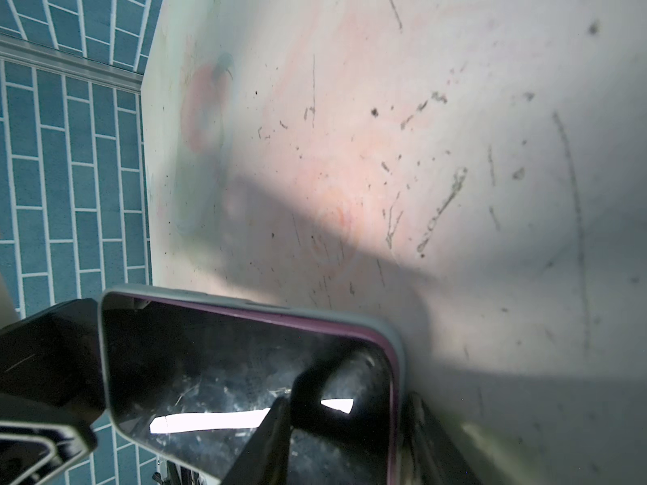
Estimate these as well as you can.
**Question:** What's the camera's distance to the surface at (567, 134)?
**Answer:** around 58 mm

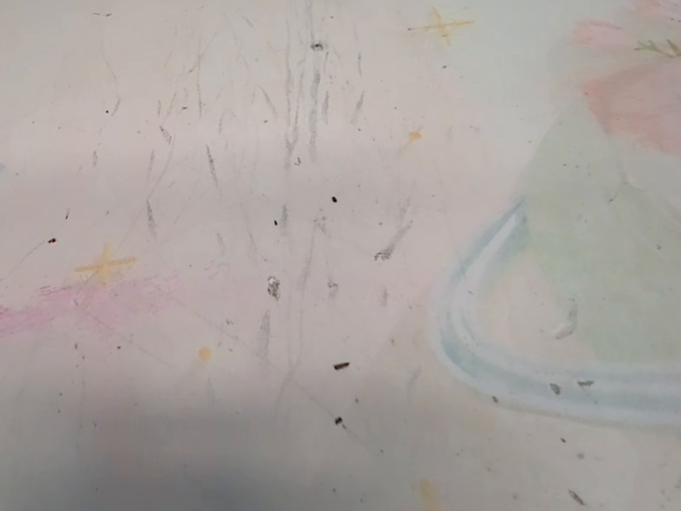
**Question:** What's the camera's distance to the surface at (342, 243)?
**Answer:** around 227 mm

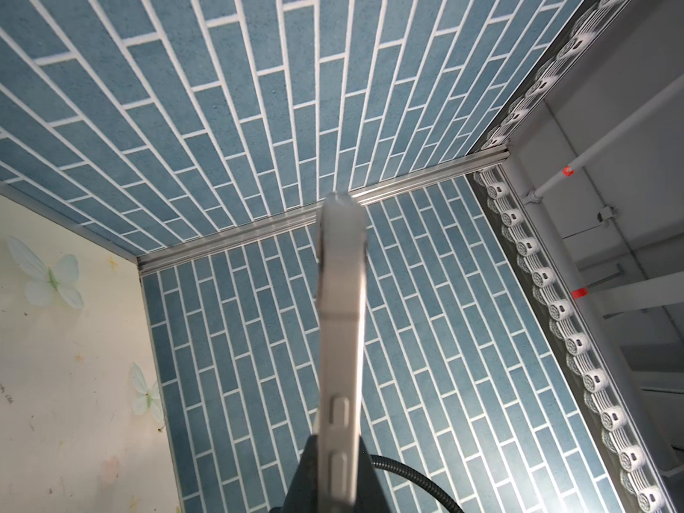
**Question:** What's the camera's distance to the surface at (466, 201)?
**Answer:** around 767 mm

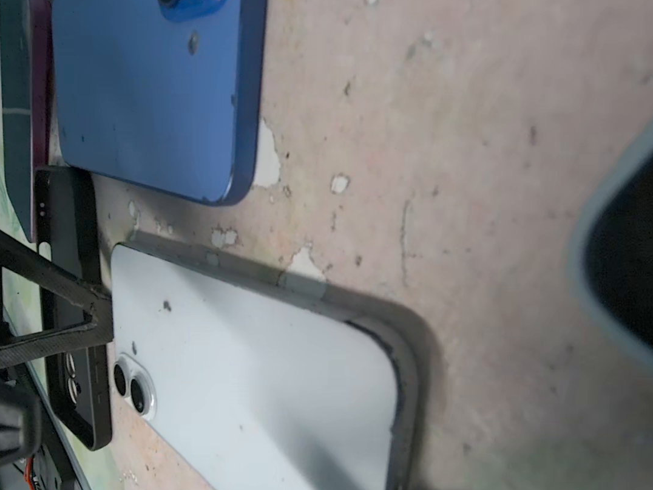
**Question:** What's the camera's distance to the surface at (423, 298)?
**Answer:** around 87 mm

